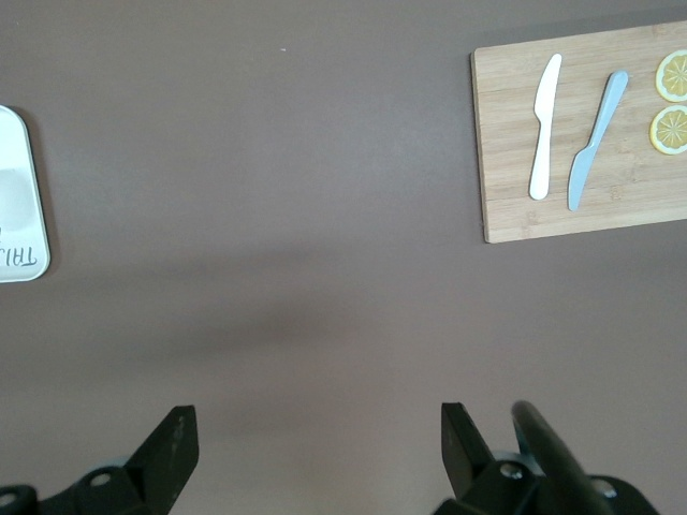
Q: Which is the closer of the two, the surface at [667, 312] or the surface at [451, 432]?
A: the surface at [451, 432]
Q: Is the surface at [158, 62] less than 100 centimetres out from the lens? (Y/N)
A: Y
Q: Please report the distance between the lens and the surface at [463, 304].
A: 55.5 centimetres
